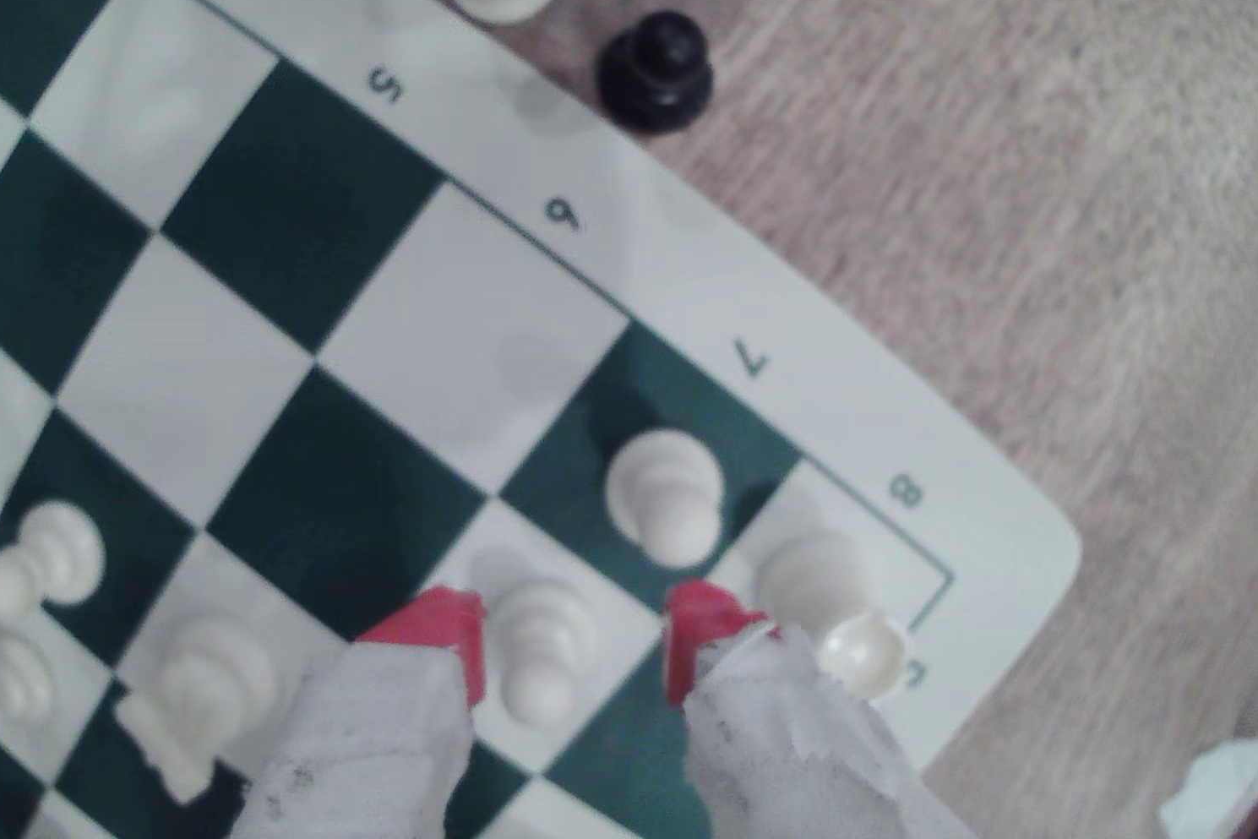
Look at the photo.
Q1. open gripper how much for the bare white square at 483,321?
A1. 3.7 cm

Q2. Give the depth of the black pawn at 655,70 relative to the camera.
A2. 13.7 cm

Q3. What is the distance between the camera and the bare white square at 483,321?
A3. 16.7 cm

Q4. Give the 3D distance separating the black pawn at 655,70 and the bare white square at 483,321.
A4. 5.1 cm

